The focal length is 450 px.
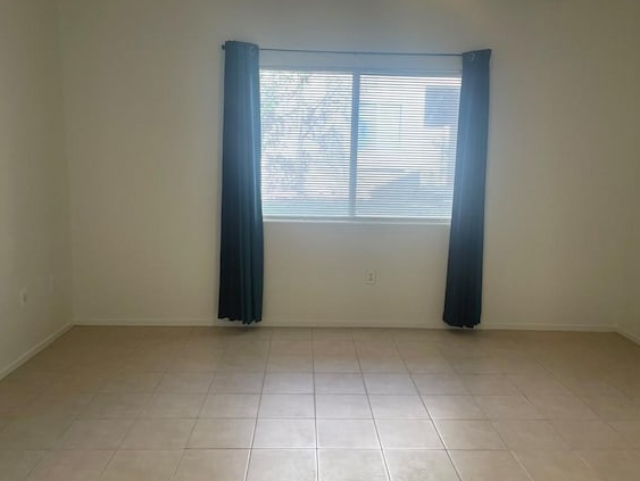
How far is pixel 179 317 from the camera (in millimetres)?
3778

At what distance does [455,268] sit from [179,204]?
2.31m

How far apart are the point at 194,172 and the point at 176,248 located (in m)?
0.64

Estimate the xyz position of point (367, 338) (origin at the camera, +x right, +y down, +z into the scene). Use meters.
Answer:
(0.39, 0.79, 3.61)

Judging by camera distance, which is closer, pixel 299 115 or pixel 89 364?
pixel 89 364

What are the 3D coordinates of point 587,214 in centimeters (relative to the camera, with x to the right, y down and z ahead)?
(223, -22, 371)

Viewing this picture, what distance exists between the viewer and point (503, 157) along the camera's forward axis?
365 cm

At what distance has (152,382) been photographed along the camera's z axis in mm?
2791

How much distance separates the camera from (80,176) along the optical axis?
3592mm

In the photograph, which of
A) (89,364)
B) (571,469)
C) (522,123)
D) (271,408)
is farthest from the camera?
(522,123)

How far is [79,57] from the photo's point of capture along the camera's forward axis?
11.4 feet

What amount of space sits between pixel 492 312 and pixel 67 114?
3814 mm

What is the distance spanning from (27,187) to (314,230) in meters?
2.06

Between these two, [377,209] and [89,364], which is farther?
[377,209]

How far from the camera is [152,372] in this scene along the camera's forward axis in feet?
9.62

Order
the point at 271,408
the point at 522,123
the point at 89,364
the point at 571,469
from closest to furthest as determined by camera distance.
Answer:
the point at 571,469 < the point at 271,408 < the point at 89,364 < the point at 522,123

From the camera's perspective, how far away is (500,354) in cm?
333

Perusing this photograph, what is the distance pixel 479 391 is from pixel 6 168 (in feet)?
10.6

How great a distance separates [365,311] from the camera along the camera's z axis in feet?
12.6

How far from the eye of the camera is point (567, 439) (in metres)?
2.24

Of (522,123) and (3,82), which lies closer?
(3,82)

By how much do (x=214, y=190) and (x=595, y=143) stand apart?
3.12 m

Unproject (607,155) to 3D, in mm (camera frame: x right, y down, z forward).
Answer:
(2358, -699, 3642)
